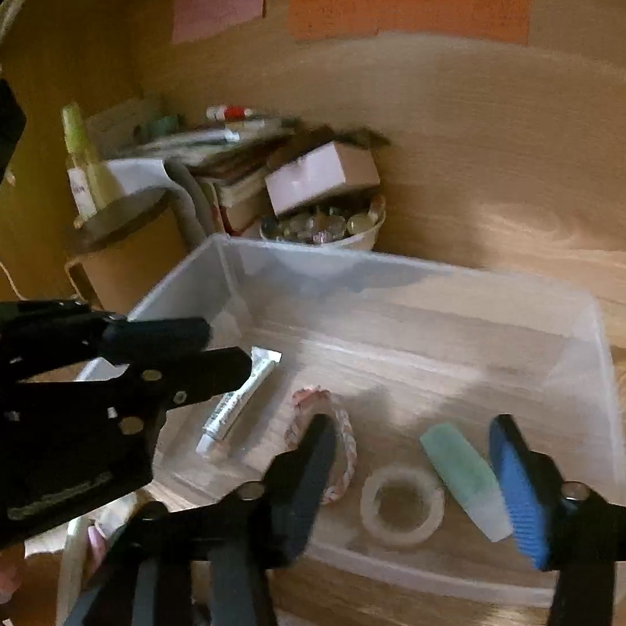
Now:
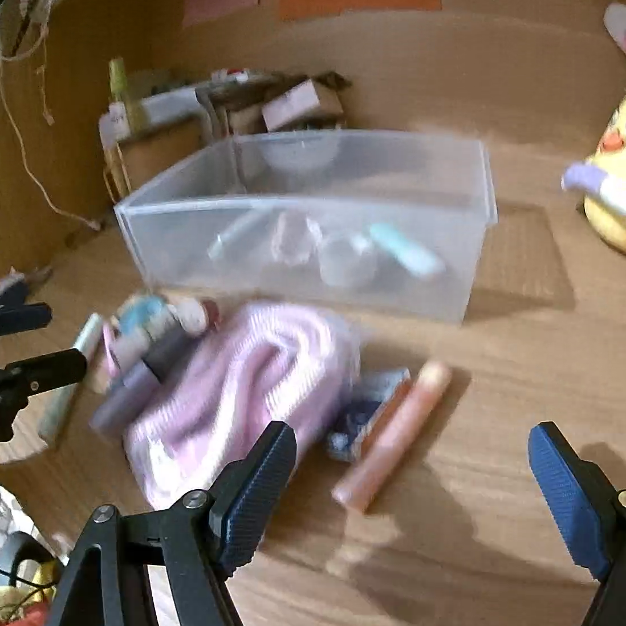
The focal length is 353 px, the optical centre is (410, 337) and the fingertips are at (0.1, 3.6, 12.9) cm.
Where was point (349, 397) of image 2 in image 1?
out of view
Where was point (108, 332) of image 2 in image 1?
[94, 534]
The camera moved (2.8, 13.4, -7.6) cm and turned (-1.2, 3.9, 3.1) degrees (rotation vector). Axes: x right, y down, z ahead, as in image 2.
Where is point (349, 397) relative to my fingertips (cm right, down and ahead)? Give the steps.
Match in image 1: out of view, so can't triangulate
Depth by eye ≈ 15.4 cm
Right of the camera = (x - centre x) * depth / focal length = (349 - 410) * 15.4 / 353 = -2.7 cm
Down from the camera = (y - centre y) * depth / focal length = (397 - 337) * 15.4 / 353 = 2.6 cm
From the fingertips = (right, down, depth) - fingertips = (-2.7, 2.6, 15.4) - (0.1, 3.6, 12.9) = (-2.8, -1.0, 2.5) cm
Between the fingers? no
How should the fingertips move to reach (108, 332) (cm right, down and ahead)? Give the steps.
Match in image 1: (94, 534)
Lens distortion: too large to triangulate
Depth by eye ≈ 18.6 cm
Right of the camera ≈ -22.0 cm
Down from the camera ≈ -0.4 cm
From the fingertips = (right, down, depth) - fingertips = (-22.0, -0.4, 18.6) - (0.1, 3.6, 12.9) = (-22.1, -4.0, 5.7) cm
Between the fingers? no
